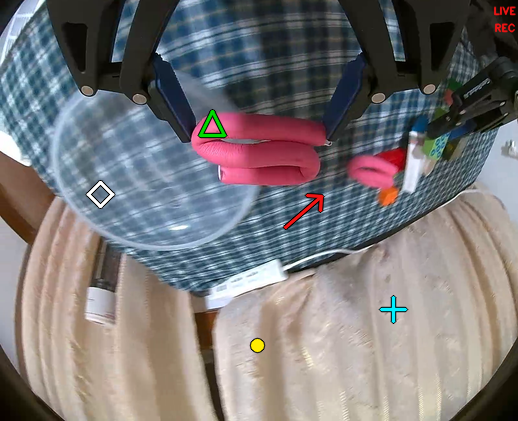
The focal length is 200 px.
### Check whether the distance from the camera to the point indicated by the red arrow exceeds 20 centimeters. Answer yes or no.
yes

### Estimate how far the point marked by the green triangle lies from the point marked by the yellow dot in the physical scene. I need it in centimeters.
~37.7 centimeters

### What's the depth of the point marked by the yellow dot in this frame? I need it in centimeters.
~29.5 centimeters

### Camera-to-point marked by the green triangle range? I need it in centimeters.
~9.8 centimeters

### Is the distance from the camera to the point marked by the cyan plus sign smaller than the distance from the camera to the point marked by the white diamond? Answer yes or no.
no

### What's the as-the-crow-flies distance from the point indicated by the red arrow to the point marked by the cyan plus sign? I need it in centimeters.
~38.3 centimeters

